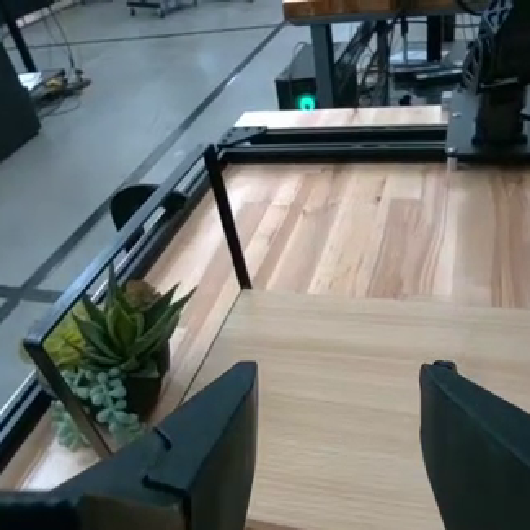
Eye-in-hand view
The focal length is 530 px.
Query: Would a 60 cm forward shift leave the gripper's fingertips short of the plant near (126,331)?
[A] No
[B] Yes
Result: A
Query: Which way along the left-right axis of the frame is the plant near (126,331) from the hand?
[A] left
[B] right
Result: A
